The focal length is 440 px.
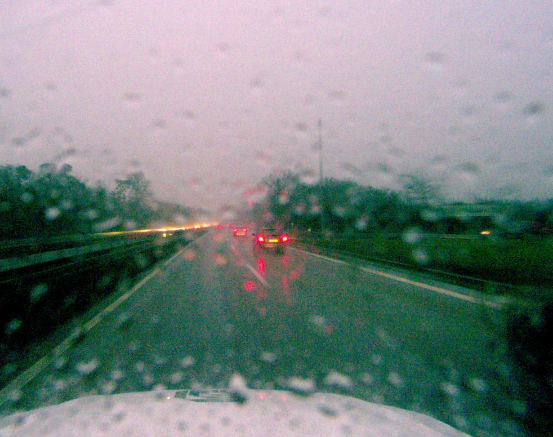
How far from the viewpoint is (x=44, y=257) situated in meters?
9.06

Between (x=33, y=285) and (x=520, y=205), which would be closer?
(x=33, y=285)

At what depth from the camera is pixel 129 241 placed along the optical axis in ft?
60.0

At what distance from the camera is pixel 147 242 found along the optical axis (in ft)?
77.1

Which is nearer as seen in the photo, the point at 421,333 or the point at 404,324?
the point at 421,333

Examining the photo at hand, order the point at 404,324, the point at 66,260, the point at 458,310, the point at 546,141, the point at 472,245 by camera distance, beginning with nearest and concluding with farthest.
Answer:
the point at 404,324, the point at 458,310, the point at 66,260, the point at 546,141, the point at 472,245

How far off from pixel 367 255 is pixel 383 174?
5.77m

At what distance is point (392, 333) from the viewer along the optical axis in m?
6.47

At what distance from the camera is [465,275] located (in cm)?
1248

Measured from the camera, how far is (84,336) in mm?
5776

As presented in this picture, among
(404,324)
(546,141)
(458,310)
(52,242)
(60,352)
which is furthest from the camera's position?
(546,141)

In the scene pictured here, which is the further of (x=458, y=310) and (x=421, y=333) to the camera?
(x=458, y=310)

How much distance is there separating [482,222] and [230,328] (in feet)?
36.0

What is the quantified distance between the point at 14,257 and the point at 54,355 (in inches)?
135

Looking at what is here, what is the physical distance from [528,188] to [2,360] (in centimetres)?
1468

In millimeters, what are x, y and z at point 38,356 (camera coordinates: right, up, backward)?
(-2902, -1667, -4904)

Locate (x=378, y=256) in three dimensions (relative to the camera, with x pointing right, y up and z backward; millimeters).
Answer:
(4058, -1579, -19047)

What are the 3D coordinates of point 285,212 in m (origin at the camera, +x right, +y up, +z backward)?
(0.32, 0.29, -23.86)

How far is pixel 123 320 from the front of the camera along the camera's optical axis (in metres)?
6.81

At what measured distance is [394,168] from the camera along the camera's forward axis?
49.5 feet

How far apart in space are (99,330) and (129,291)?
410 cm

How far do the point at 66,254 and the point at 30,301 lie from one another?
2.73 metres

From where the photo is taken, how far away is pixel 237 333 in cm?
619
